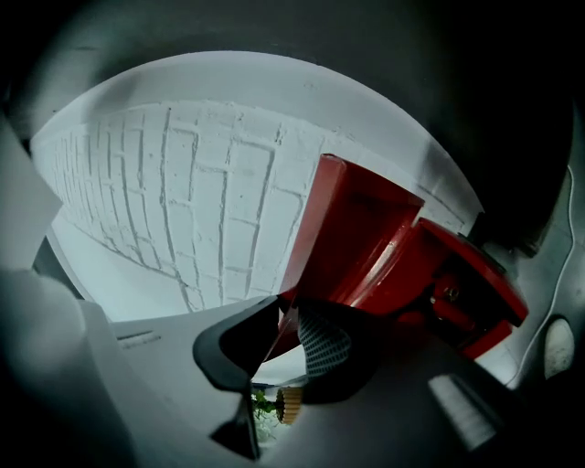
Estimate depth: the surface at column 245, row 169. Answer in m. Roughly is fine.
0.19 m.

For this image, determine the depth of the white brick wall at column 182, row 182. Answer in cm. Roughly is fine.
19 cm.

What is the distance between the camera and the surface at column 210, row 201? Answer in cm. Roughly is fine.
21 cm.

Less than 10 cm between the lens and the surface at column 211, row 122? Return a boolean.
False

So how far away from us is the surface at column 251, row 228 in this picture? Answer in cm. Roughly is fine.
24 cm.

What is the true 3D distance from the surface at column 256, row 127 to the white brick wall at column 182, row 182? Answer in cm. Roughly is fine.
16 cm.

